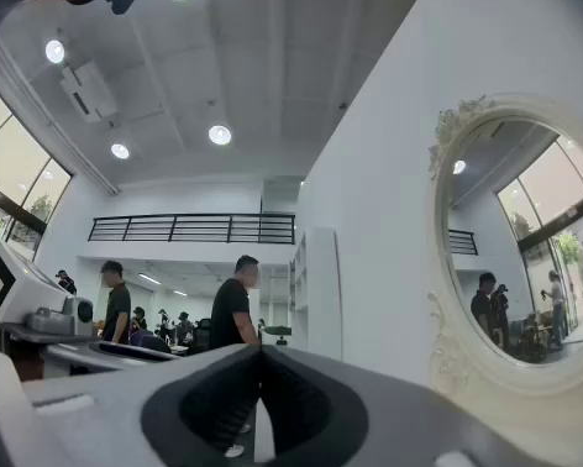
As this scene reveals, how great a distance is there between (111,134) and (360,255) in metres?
6.447

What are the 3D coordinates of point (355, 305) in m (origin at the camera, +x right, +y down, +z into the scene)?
(0.412, 0.447, 1.111)

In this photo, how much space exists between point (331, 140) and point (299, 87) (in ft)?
9.775

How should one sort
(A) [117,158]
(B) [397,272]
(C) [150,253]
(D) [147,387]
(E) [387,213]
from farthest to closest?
(A) [117,158], (C) [150,253], (E) [387,213], (B) [397,272], (D) [147,387]

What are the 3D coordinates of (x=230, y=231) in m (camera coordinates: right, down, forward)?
(-1.383, -0.058, 4.076)

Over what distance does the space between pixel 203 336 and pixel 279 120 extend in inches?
189.16

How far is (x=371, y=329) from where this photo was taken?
0.888 meters

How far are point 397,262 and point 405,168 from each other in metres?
0.402

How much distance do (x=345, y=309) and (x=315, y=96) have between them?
448.6 cm

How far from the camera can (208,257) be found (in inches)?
145.61

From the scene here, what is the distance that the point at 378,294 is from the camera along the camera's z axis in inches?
34.76

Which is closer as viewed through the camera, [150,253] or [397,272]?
[397,272]

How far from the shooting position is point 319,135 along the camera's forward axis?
182.05 inches

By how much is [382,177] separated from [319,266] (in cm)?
78.2

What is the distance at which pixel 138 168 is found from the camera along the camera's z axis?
14.726 ft

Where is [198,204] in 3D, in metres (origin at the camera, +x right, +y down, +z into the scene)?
(-2.373, -0.794, 4.410)

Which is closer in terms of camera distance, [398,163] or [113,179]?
[398,163]

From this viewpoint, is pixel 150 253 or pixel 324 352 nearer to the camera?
pixel 324 352

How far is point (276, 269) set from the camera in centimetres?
398.8

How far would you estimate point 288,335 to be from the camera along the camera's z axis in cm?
240.5

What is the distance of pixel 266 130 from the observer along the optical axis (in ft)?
14.440

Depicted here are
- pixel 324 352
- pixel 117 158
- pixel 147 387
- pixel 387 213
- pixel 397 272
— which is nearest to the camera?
pixel 147 387

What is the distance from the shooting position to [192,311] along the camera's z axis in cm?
511.9
